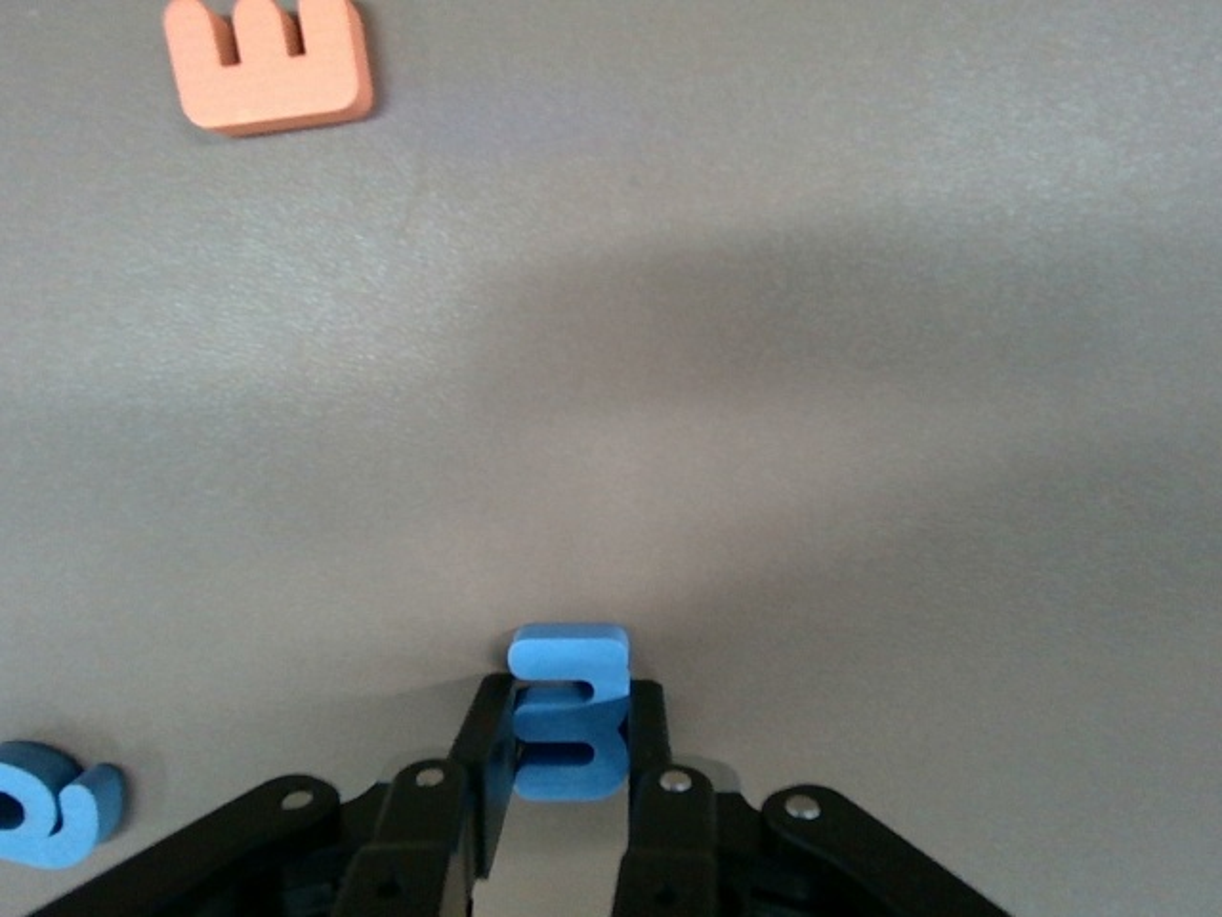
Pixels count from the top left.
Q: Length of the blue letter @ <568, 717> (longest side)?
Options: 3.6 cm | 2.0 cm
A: 3.6 cm
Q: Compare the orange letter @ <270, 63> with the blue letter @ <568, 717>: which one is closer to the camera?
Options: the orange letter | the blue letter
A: the orange letter
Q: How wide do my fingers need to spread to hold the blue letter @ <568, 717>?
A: 2.3 cm
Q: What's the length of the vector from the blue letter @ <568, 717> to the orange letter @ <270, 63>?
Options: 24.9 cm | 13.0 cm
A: 13.0 cm
